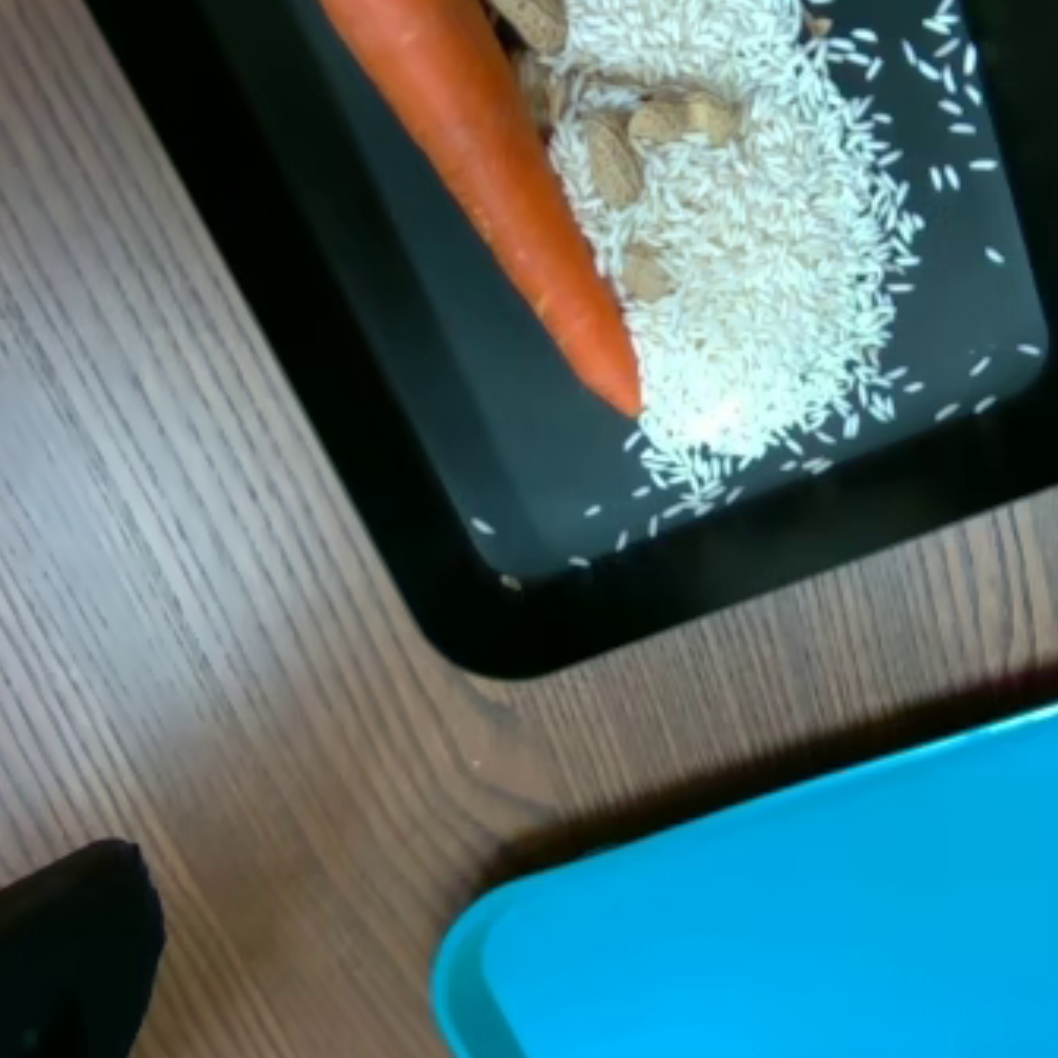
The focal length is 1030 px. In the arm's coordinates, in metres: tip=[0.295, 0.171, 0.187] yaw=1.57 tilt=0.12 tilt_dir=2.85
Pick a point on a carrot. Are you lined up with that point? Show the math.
Carrot: at (408, 17)
Where the gripper would land: (623, 419)
Error right in the image ≈ -0.046 m
Error up in the image ≈ 0.094 m
Image right, in the arm's axes = (cos(yaw), sin(yaw)) = (cos(1.57), sin(1.57)) = (0.001, 1.000)
Image up, in the arm's axes = (-sin(yaw), cos(yaw)) = (-1.000, 0.001)
Move = error right * image right + error up * image up = -0.046 * (0.001, 1.000) + 0.094 * (-1.000, 0.001) = (-0.094, -0.046) m
Goal = tip + move = (0.295, 0.171) + (-0.094, -0.046) = (0.201, 0.125) m
Distance to move = sqrt((-0.094)^2 + (-0.046)^2) = 0.105 m
Lined up (within 0.02 m)? 0.105 >= 0.02, so no
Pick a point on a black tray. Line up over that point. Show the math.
Black tray: at (352, 251)
Where the gripper would land: (623, 419)
Error right in the image ≈ -0.069 m
Error up in the image ≈ 0.044 m
Image right, in the arm's axes = (cos(yaw), sin(yaw)) = (cos(1.57), sin(1.57)) = (0.001, 1.000)
Image up, in the arm's axes = (-sin(yaw), cos(yaw)) = (-1.000, 0.001)
Move = error right * image right + error up * image up = -0.069 * (0.001, 1.000) + 0.044 * (-1.000, 0.001) = (-0.044, -0.069) m
Goal = tip + move = (0.295, 0.171) + (-0.044, -0.069) = (0.251, 0.102) m
Distance to move = sqrt((-0.044)^2 + (-0.069)^2) = 0.082 m
Lined up before moving (within 0.02 m)? 0.082 >= 0.02, so no
